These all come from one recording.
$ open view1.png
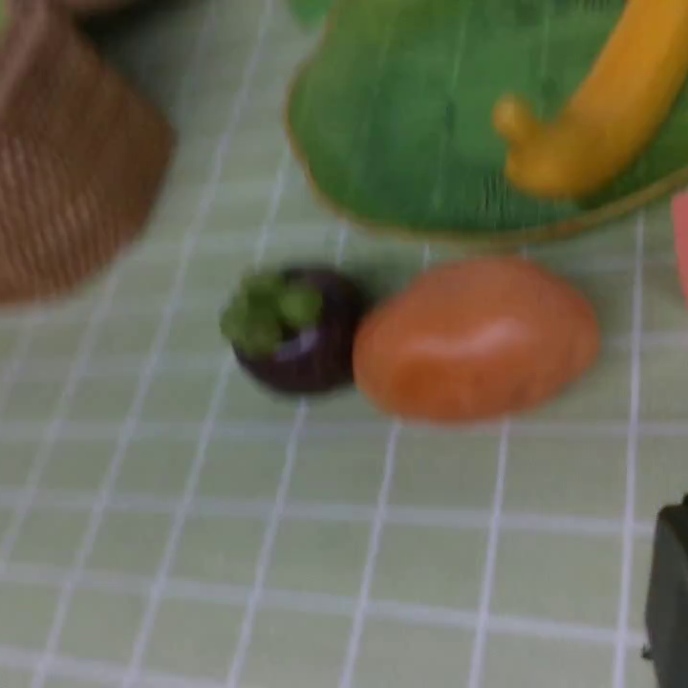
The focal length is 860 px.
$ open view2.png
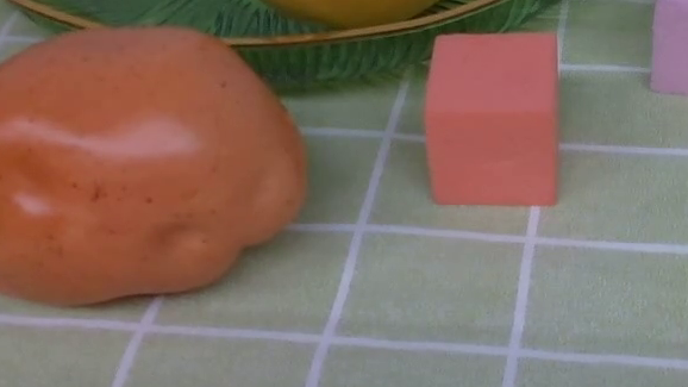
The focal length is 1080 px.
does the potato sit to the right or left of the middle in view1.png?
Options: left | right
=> right
